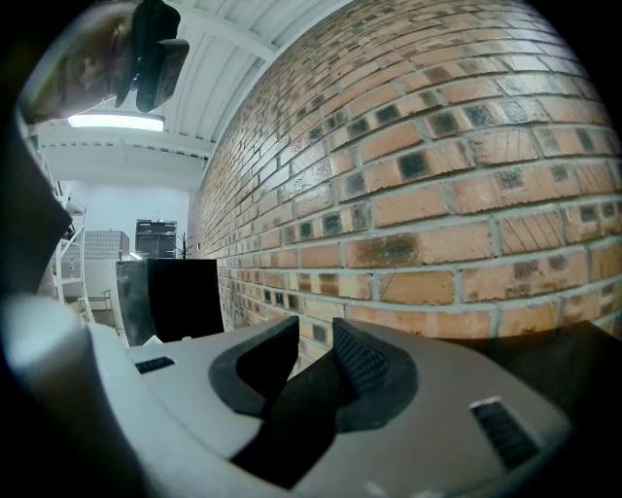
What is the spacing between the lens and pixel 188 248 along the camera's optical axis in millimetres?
2235

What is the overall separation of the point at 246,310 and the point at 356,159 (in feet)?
2.294

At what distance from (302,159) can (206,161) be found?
8.307 ft

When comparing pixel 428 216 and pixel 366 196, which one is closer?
pixel 428 216

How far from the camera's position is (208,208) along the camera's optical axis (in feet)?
4.194

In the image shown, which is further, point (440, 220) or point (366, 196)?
point (366, 196)

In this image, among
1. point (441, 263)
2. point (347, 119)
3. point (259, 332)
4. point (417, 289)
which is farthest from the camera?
point (347, 119)

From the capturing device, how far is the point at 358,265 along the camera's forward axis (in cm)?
25.4

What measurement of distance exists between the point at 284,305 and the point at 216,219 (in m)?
0.962

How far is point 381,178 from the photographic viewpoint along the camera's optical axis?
222 millimetres

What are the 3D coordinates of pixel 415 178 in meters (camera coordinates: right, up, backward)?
(0.158, 0.102, -0.185)

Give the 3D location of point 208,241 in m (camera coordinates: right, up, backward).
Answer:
(-0.987, 0.030, -1.223)

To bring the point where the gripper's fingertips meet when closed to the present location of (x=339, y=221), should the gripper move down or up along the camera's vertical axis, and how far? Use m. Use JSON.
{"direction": "up", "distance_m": 0.099}

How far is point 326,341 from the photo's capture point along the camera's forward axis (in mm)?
299

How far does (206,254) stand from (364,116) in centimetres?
165.4

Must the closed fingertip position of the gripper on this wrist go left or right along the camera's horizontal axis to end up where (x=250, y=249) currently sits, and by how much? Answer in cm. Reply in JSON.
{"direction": "left", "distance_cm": 23.8}

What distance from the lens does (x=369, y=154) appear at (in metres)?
0.233

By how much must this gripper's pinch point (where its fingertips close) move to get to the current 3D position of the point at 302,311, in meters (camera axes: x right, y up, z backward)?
(-0.017, -0.116, -0.244)

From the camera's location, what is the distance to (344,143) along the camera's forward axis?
0.268 m

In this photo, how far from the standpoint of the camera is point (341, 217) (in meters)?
0.277

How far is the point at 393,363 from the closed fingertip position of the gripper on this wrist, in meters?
0.071

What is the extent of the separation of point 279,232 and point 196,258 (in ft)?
7.441

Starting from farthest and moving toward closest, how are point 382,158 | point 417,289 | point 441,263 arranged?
point 382,158 > point 417,289 > point 441,263

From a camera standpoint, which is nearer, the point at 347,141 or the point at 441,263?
the point at 441,263

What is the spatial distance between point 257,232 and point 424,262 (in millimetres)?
494

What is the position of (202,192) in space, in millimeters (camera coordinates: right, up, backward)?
(-1592, 768, -1770)

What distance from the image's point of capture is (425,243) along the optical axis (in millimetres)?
180
